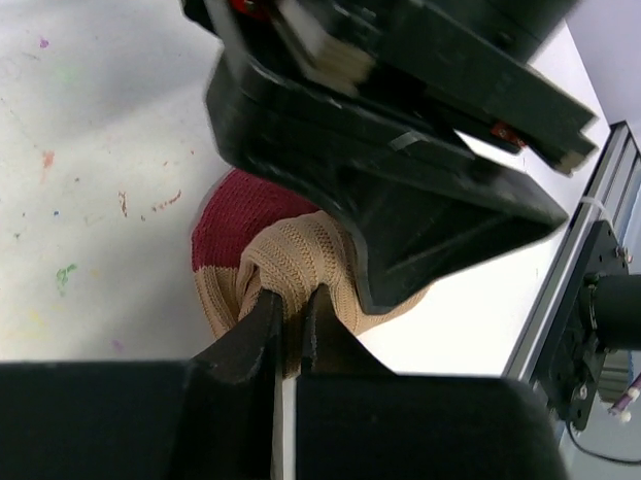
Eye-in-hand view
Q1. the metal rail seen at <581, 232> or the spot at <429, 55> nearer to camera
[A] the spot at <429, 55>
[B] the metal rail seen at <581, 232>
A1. [A] the spot at <429, 55>

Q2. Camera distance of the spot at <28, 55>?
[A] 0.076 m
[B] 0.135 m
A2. [B] 0.135 m

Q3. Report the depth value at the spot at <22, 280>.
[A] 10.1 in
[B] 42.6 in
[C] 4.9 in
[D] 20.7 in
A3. [C] 4.9 in

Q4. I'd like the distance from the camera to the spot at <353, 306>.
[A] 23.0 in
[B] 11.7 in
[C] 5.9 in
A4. [C] 5.9 in

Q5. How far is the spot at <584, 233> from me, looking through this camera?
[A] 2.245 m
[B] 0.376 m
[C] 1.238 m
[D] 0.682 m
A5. [B] 0.376 m

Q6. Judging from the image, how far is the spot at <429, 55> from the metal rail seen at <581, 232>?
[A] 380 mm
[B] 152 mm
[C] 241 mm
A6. [A] 380 mm

